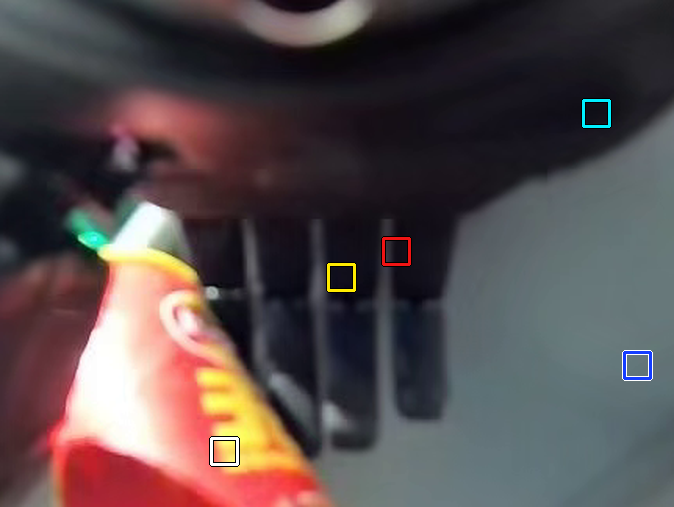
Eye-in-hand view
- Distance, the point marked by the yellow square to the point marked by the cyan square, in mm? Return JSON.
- {"answer_mm": 69}
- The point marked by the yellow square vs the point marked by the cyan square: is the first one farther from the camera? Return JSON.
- {"answer": true}
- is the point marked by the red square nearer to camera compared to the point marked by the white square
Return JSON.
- {"answer": false}
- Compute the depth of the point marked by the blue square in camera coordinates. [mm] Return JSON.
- {"answer_mm": 338}
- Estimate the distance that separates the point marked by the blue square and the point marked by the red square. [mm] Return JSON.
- {"answer_mm": 321}
